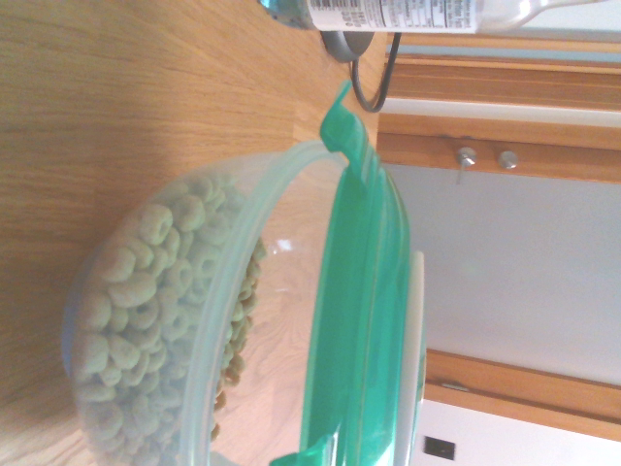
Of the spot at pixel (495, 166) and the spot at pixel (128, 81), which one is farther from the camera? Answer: the spot at pixel (495, 166)
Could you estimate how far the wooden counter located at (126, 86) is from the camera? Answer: 0.23 m
